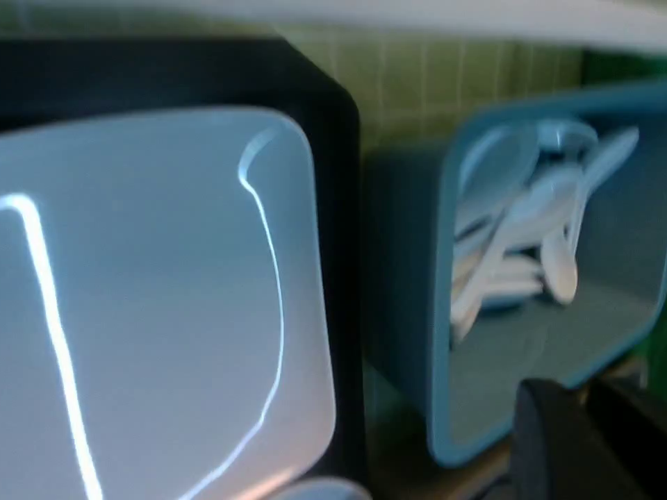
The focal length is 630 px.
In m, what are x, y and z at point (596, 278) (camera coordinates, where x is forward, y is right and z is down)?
(0.549, 0.230, 0.025)

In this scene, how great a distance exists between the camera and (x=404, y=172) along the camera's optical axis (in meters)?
0.350

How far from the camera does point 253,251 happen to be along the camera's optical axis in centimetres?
30.8

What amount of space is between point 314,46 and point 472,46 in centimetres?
14.3

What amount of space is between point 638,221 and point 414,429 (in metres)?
0.250

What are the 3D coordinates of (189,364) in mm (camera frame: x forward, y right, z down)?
(298, -68, 54)

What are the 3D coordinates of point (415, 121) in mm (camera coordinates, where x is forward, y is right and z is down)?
(413, 53, -84)

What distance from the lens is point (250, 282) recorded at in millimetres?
310

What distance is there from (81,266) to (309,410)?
0.500 ft

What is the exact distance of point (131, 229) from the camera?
0.267 m

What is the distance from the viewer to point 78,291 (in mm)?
259

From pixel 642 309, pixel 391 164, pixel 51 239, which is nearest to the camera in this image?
pixel 51 239

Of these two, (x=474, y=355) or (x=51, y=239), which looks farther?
(x=474, y=355)

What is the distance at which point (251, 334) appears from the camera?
0.317 meters

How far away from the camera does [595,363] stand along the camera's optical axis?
480 millimetres

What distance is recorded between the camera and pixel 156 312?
11.09 inches

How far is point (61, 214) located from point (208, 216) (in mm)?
63

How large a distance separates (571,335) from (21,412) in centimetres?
40.3

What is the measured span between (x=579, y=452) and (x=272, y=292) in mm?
246

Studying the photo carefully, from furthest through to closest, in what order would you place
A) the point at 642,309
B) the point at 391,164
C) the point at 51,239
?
the point at 642,309 → the point at 391,164 → the point at 51,239

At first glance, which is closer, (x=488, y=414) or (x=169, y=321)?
(x=169, y=321)

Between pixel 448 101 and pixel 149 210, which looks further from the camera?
pixel 448 101

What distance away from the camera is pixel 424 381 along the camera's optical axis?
0.359m
